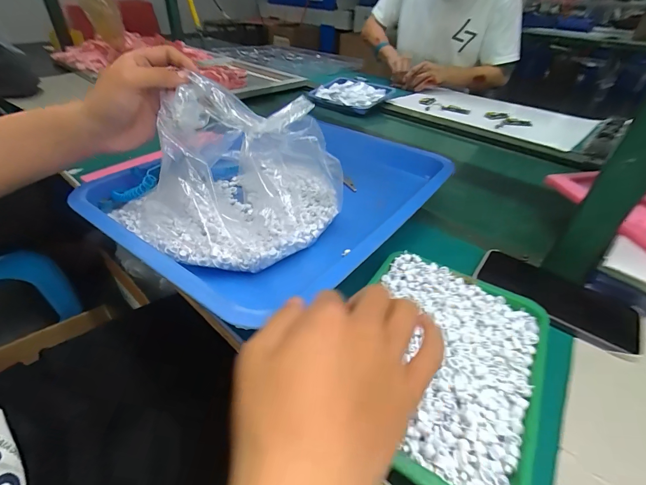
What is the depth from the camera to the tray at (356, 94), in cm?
98.7
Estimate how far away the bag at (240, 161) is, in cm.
37.3
